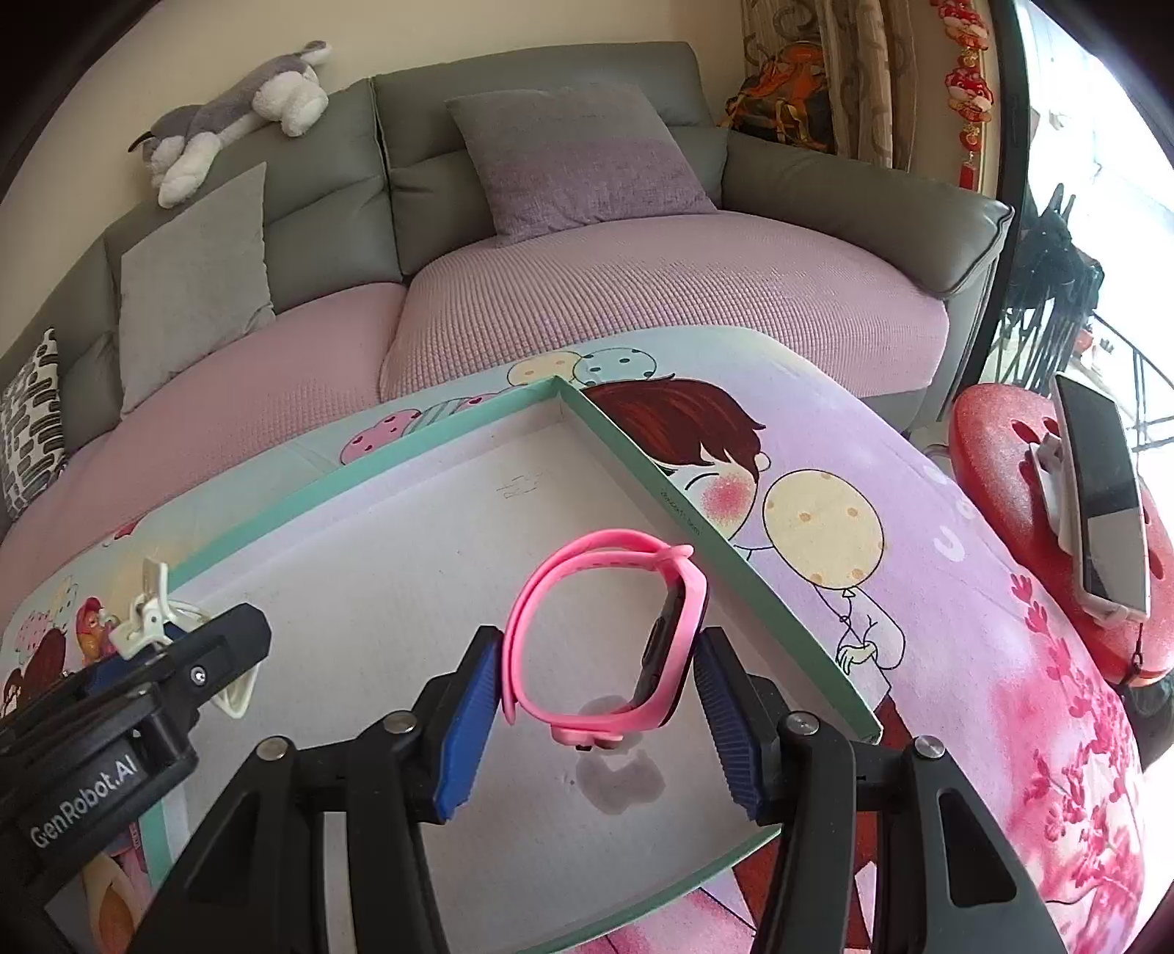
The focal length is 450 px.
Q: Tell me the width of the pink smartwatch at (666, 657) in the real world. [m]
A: 0.048 m
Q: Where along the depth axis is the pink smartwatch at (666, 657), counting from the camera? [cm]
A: 11.1 cm
